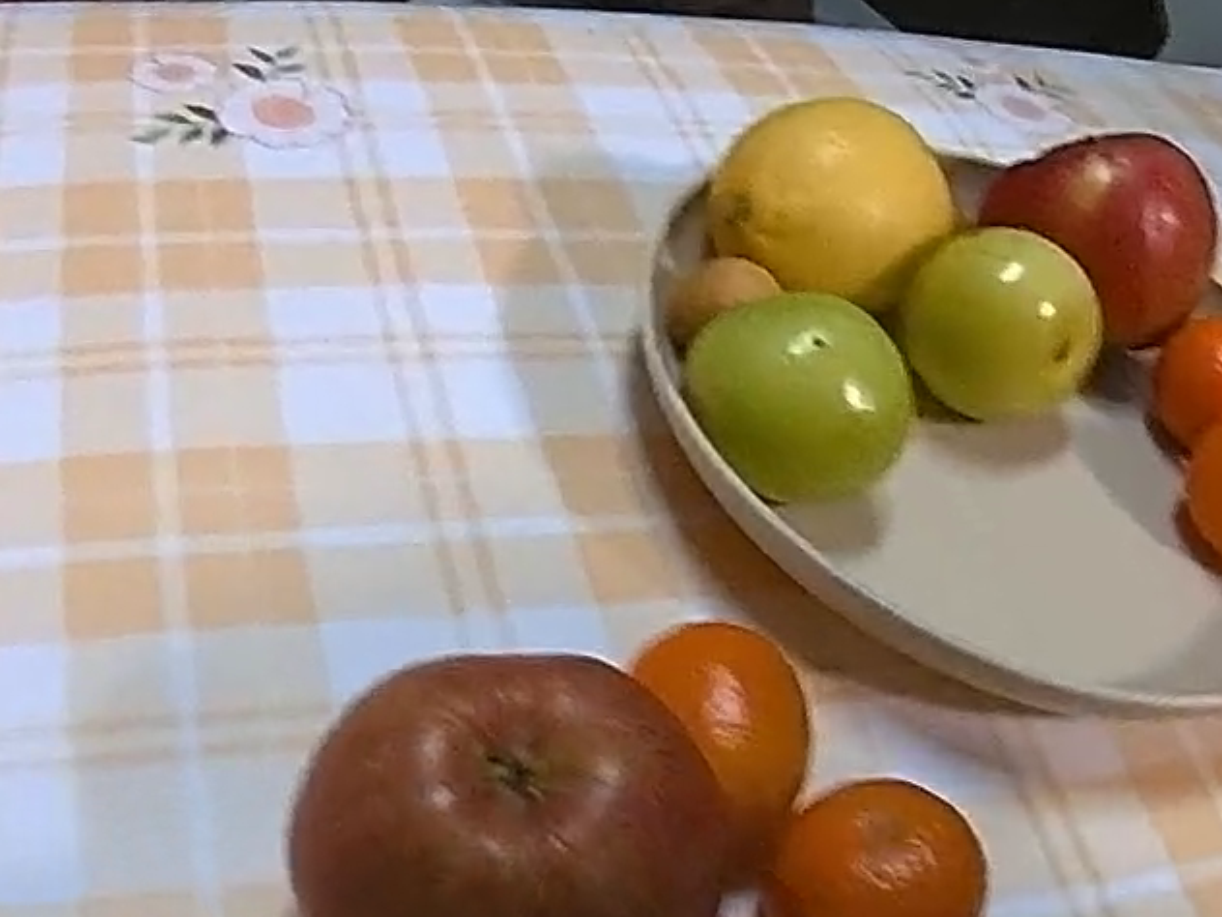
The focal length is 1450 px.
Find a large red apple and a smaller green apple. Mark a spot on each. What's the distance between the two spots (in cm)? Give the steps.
Large red apple: pixel (507, 838), depth: about 19.2 cm
Smaller green apple: pixel (797, 384), depth: about 28.8 cm
Difference across the image: about 9.6 cm
Depth difference = 28.8 - 19.2 = 9.6 cm
Total distance = sqrt(difference across the image^2 + depth difference^2) = sqrt(9.6^2 + 9.6^2) = 13.6 cm
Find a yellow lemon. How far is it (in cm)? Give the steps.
Location: (830, 192)
Edge pixels: (735, 144), (929, 249)
Apparent size = sqrt((929 - 735)^2 + (249 - 144)^2) = 221 px
Real size: about 5.2 cm
Distance = focal length * real size / apparent size = 1450 * 5.2 / 221 = 34.1 cm
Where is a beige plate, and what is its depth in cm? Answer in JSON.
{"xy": [1023, 558], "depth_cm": 31.8}
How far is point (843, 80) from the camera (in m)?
0.466
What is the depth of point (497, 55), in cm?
43.2
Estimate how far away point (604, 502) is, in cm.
31.0
